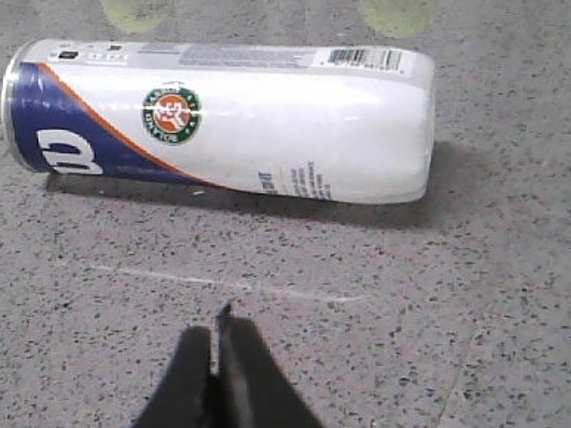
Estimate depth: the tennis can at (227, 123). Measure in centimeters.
Roughly 33.8 cm from the viewpoint.
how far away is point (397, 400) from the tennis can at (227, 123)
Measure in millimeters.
Just about 142 mm.
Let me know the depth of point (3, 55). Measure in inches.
Point (3, 55) sits about 20.2 in away.
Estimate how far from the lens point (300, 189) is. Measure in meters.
It's roughly 0.349 m from the lens.
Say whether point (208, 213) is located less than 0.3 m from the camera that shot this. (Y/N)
N
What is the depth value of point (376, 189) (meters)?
Roughly 0.340 m from the viewpoint.
